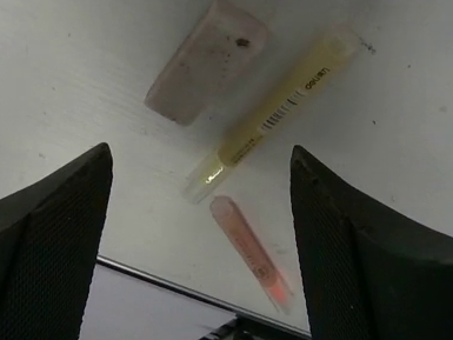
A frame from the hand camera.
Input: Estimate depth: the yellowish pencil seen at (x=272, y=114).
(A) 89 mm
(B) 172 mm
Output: B
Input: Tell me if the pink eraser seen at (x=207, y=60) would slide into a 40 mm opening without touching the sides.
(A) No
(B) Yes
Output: B
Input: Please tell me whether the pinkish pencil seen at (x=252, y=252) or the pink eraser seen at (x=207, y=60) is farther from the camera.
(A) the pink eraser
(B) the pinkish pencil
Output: B
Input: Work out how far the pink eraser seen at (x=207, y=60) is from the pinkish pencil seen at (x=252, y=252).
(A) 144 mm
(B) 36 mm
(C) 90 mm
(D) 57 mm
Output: A
